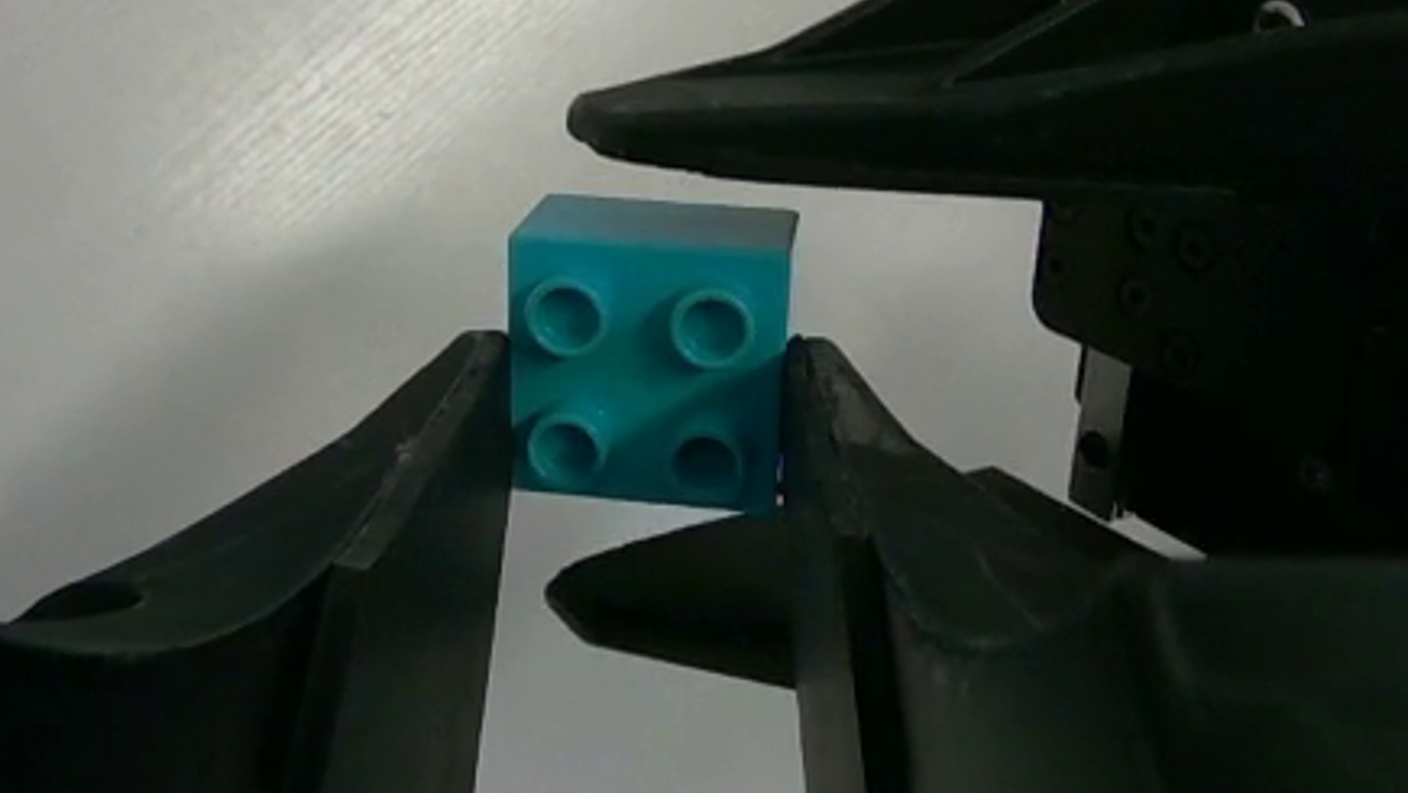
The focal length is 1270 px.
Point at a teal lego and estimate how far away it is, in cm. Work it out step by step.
Location: (652, 305)
Endpoints: (512, 343), (777, 361)
Size in the image = sqrt((777 - 512)^2 + (361 - 343)^2) = 266 px
Real size: about 2.9 cm
Distance from the camera = focal length * real size / size in the image = 1270 * 2.9 / 266 = 13.8 cm
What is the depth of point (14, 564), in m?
0.372
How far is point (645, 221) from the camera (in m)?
0.146
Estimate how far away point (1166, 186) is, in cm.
12.3
